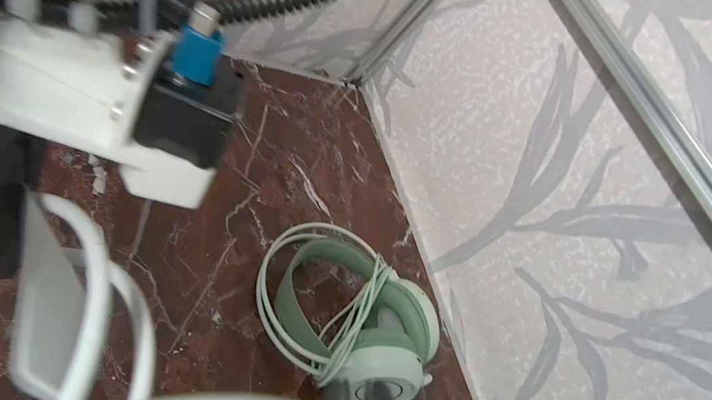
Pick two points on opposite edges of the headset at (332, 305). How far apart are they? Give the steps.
Real size ≈ 23.3 cm
Opposite edges: (267, 253), (428, 383)
Apparent size = √((428 - 267)² + (383 - 253)²) = 207 px
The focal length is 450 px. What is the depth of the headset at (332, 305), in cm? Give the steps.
Distance from the camera = focal length × real size / apparent size = 450 × 23.3 / 207 = 50.7 cm
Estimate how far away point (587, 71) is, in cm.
61.1
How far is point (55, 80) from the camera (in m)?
0.145
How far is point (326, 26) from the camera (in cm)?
82.4
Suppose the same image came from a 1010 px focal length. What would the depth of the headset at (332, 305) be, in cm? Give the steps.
Distance from the camera = focal length × real size / apparent size = 1010 × 23.3 / 207 = 113.7 cm
